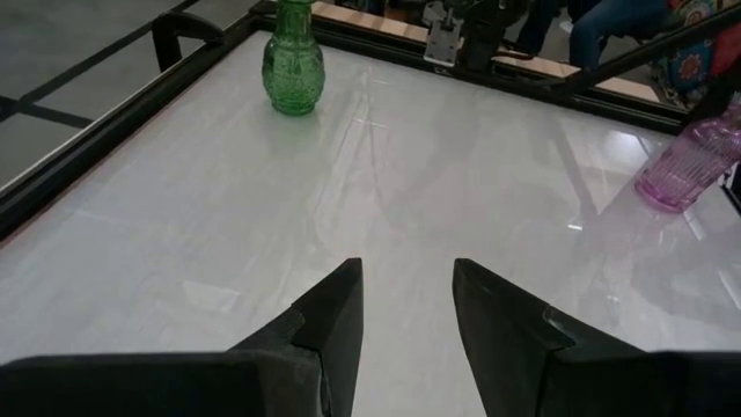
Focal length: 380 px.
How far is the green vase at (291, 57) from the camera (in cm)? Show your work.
Physical size ~ 6.5 cm
Edge pixels: (264, 57), (322, 57)
Size in the image = 322 - 264 = 58 px
Distance from the camera = focal length * physical size / size in the image = 380 * 6.5 / 58 = 42.6 cm
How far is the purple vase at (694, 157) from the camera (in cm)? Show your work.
Physical size ~ 6.1 cm
Edge pixels: (677, 139), (716, 180)
Size in the image = sqrt((716 - 677)**2 + (180 - 139)**2) = 57 px
Distance from the camera = focal length * physical size / size in the image = 380 * 6.1 / 57 = 40.7 cm
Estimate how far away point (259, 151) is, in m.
0.41
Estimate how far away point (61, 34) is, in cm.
211.7
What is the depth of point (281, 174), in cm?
39.3
